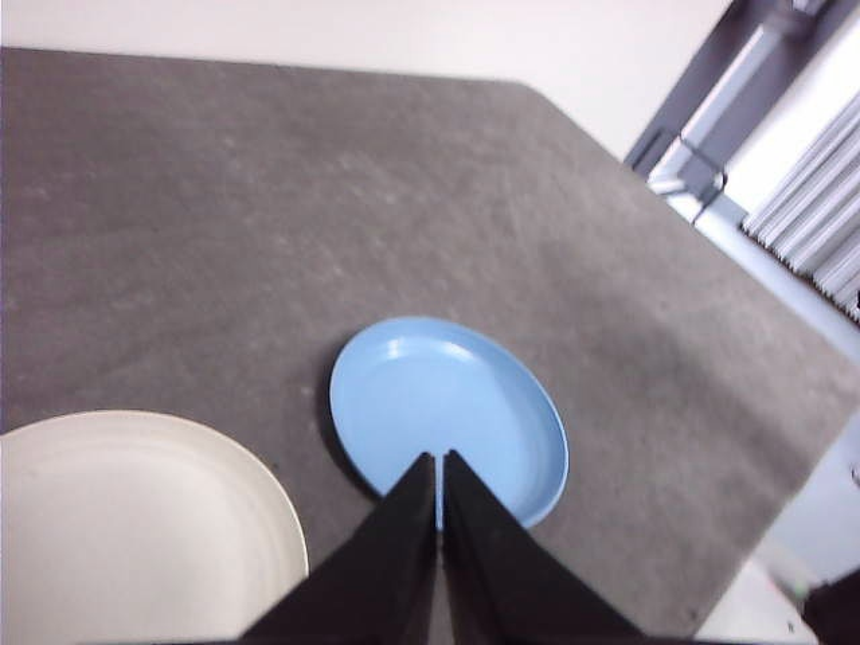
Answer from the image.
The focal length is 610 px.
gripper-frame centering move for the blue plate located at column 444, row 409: Right by 2 mm / down by 173 mm.
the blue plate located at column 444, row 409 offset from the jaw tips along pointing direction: 344 mm.
